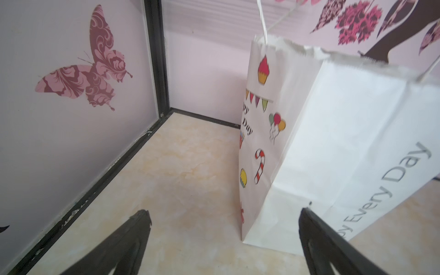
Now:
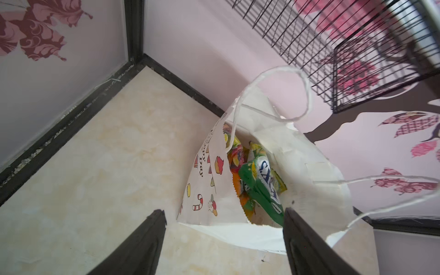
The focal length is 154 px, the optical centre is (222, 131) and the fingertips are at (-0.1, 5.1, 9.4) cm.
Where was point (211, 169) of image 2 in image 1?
[258, 94]
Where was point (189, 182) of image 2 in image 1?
[241, 167]
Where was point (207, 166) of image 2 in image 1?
[253, 103]
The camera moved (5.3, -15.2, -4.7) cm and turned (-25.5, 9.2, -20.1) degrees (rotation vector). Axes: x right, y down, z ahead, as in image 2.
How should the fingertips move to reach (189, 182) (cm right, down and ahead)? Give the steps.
Same point in image 1: (241, 167)
Lens distortion: small
Without the rotation = (241, 167) rotated by (25.5, -9.2, 20.1) degrees = (215, 99)
Shift in y = 99 - 182 = -83 px
Pixels from centre = 99 - 131 = -32 px
Depth = (focal length * move down - pixels from centre * move ahead) / shift = (154 * (-15.2) - (-32) * (-4.7)) / (-83) = (-2340.8 - 150.4) / (-83) = -2491.2 / (-83) = 30.0 cm
Right of the camera ≈ -6.4 cm
Down from the camera ≈ 9.4 cm
Offset = (right, down, depth) - fingertips = (-6.4, 9.4, 30.0) - (-0.1, 5.1, 9.4) = (-6.3, 4.3, 20.6) cm
Between the fingers? no
